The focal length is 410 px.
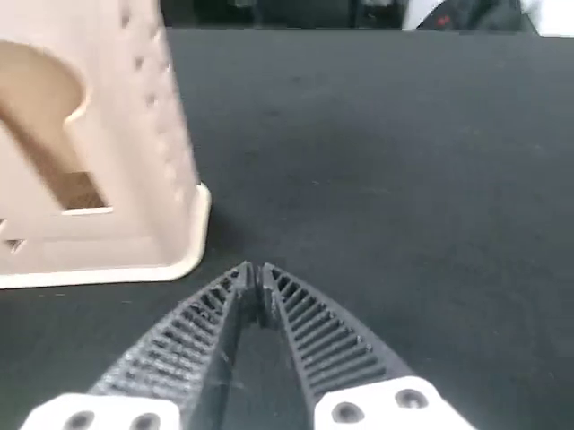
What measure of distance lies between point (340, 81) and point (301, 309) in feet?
0.780

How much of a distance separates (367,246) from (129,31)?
0.482ft

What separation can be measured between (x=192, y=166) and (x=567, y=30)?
0.693 m

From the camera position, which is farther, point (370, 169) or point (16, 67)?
point (370, 169)

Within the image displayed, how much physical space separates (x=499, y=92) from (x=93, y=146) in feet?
0.906

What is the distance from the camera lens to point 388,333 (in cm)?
18.5

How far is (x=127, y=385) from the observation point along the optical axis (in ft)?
0.276

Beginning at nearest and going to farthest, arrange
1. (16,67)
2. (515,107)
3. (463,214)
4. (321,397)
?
(321,397), (16,67), (463,214), (515,107)

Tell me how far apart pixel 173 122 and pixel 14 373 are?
13.0cm

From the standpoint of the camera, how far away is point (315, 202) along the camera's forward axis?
23.5 cm

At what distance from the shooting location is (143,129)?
0.487ft

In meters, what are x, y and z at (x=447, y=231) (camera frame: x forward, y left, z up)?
(0.219, -0.088, -0.012)

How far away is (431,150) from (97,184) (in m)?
0.196

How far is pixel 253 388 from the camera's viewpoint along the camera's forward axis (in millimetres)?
172

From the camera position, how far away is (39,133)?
5.82 inches

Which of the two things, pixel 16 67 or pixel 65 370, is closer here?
pixel 16 67

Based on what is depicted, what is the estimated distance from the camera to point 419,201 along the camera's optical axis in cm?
23.3

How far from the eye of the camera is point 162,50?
16.6 cm

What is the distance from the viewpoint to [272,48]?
1.122ft

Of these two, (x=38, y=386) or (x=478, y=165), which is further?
(x=478, y=165)

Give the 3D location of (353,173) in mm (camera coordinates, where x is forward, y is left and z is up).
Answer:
(248, -44, 22)

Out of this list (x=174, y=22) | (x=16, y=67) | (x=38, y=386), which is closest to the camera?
(x=16, y=67)

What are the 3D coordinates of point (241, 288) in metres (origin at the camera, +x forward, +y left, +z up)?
(0.120, 0.012, -0.023)
